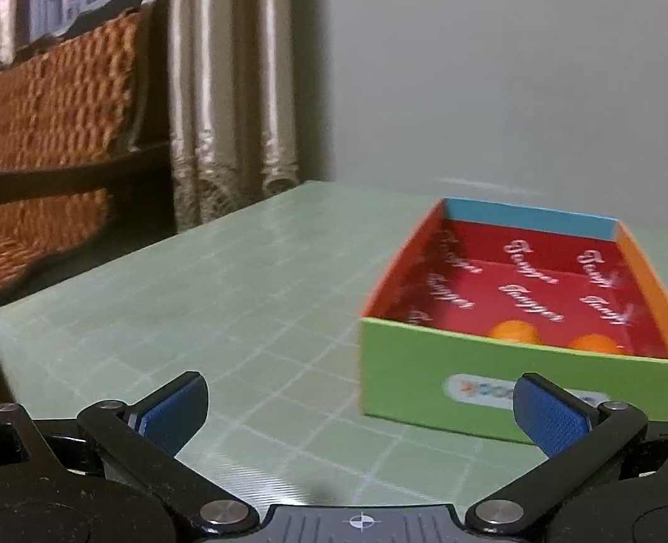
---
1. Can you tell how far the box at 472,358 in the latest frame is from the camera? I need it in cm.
19.8
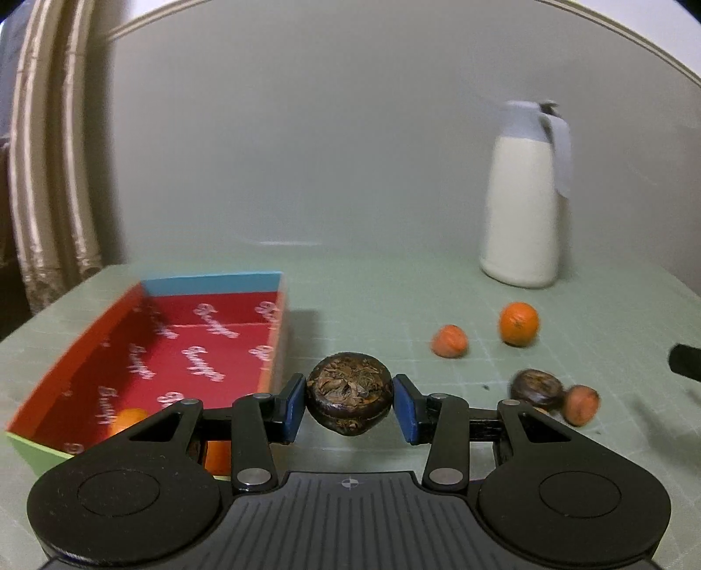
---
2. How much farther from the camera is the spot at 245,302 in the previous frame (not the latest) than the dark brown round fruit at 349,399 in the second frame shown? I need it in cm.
22.8
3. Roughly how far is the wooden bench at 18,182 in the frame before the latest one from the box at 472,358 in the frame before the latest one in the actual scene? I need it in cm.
63.9
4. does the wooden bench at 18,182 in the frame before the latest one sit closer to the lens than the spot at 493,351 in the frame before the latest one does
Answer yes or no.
No
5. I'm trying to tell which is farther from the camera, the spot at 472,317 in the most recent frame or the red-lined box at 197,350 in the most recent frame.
spot at 472,317 in the most recent frame
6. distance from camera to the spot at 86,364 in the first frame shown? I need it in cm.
27.3
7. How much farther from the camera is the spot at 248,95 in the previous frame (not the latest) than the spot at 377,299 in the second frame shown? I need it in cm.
32.7
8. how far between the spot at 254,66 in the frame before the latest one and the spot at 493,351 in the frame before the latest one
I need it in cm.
67.4
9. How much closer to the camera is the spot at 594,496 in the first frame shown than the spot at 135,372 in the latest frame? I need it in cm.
19.7
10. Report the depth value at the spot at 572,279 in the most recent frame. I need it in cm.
46.4
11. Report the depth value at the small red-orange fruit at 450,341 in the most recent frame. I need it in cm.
28.4
